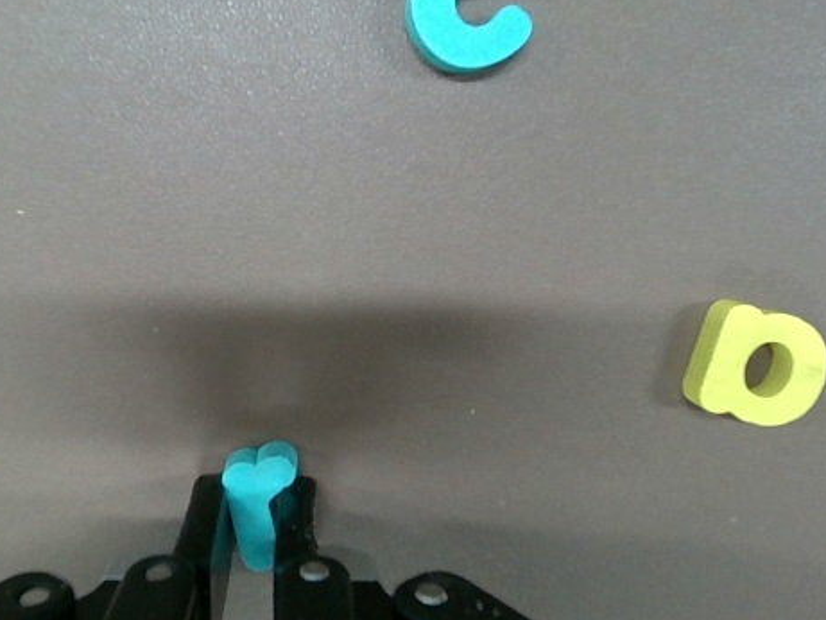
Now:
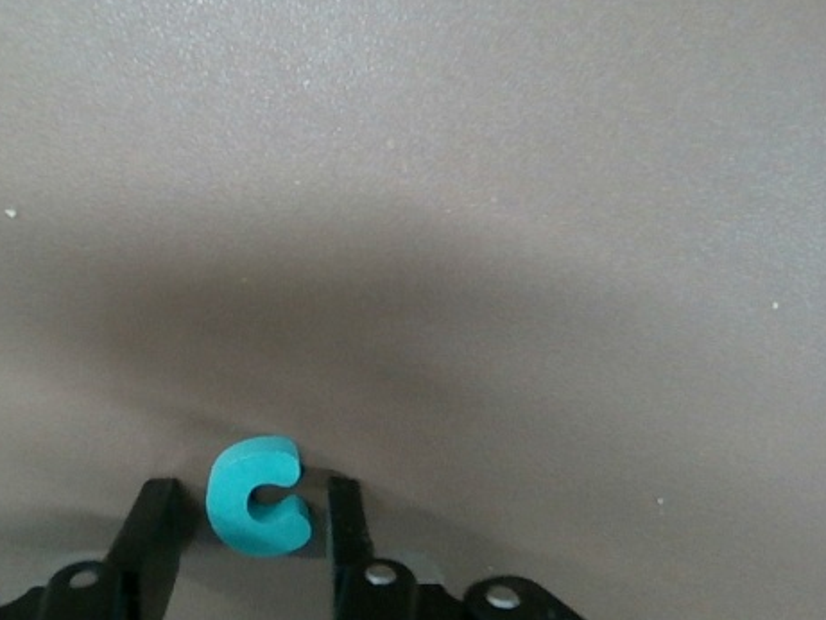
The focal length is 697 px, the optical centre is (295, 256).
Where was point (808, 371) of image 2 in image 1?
out of view
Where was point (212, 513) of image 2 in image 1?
[423, 28]
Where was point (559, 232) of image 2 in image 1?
out of view
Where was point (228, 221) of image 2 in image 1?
out of view
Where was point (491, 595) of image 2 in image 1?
on the gripper
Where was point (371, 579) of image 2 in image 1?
on the gripper
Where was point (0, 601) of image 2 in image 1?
on the gripper
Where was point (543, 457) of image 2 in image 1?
out of view
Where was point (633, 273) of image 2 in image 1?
out of view
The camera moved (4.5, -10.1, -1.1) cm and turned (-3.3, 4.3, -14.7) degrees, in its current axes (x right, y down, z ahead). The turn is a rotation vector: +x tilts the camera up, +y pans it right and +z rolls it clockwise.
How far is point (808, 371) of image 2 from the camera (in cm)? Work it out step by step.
In image 1: out of view, so can't triangulate
Estimated depth ≈ 15.3 cm
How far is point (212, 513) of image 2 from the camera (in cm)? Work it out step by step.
In image 1: (423, 28)
Lens distortion: small
Without the rotation = (423, 28) rotated by (3.3, -4.3, 14.7) degrees = (431, 21)
Shift in y = 21 − 513 = -492 px
Pixels from centre = 21 − 256 = -235 px
Depth = (focal length × move down − pixels from centre × move ahead) ÷ shift = (697 × (-10.1) − (-235) × (-1.1)) ÷ (-492) = (-7039.7 − 258.5) ÷ (-492) = -7298.2 ÷ (-492) = 14.8 cm
